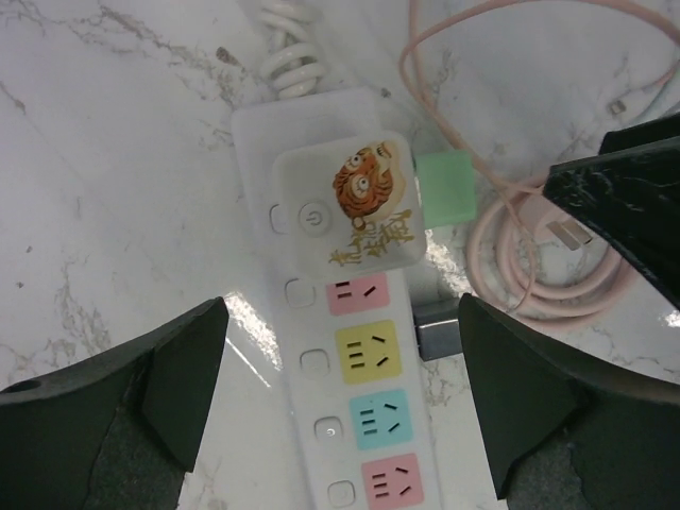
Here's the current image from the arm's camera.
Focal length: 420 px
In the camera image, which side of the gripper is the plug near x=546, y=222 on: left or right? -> Right.
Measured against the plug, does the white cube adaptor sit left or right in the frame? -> Left.
